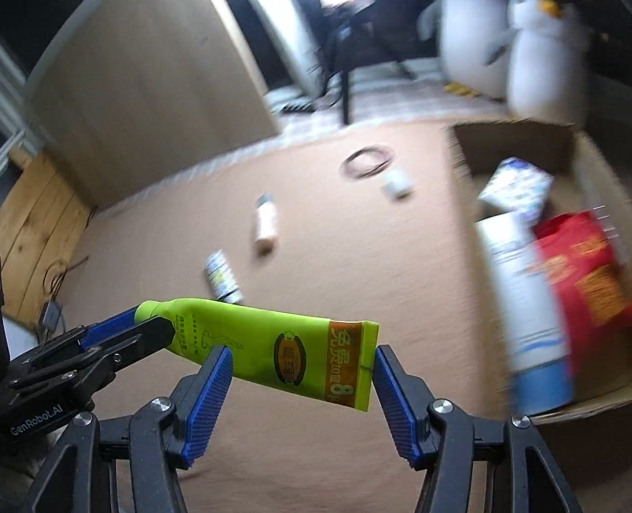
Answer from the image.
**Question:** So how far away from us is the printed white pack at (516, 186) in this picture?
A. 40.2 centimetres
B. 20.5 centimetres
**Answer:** B.

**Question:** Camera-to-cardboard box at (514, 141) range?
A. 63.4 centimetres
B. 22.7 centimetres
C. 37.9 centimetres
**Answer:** B.

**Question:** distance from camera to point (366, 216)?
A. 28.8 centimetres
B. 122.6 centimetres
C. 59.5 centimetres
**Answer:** A.

